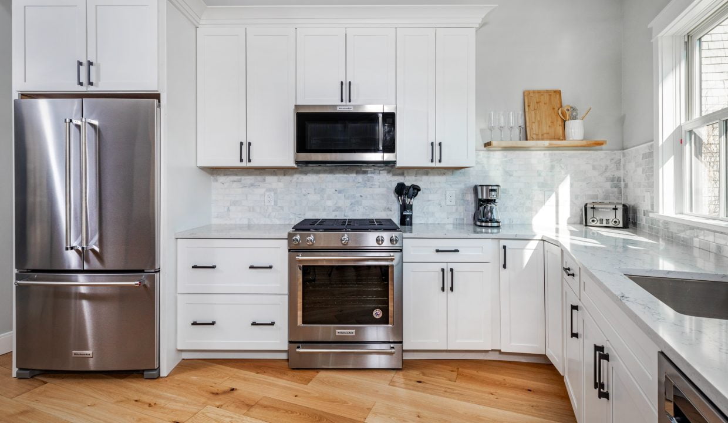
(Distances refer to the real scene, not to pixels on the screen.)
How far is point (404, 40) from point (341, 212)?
1423 millimetres

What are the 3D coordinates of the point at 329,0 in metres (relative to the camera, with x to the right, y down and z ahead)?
(-0.28, -1.72, 2.90)

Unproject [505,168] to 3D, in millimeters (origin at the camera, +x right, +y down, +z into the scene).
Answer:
(1173, -354, 2955)

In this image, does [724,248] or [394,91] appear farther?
[394,91]

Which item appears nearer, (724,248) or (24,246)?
(724,248)

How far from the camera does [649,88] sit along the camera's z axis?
2.45m

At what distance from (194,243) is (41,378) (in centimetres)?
122

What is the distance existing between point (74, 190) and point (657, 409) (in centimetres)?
281

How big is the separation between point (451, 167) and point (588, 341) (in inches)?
60.6

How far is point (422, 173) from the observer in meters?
2.99

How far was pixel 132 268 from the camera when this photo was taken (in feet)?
7.19

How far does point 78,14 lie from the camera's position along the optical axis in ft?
7.27

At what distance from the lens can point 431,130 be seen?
2691mm

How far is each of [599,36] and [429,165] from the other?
69.3 inches

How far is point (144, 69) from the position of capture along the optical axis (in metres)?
2.22

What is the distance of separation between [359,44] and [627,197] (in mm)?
2391

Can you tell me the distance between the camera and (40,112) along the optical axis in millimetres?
2137

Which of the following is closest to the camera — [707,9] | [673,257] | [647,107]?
[673,257]

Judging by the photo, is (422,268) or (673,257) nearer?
(673,257)

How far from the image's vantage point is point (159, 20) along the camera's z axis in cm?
223

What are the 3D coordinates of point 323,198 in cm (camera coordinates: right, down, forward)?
(-35, -11, 301)

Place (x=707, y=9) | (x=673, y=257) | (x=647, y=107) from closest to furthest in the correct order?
(x=673, y=257) < (x=707, y=9) < (x=647, y=107)

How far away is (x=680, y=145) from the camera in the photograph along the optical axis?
7.28ft
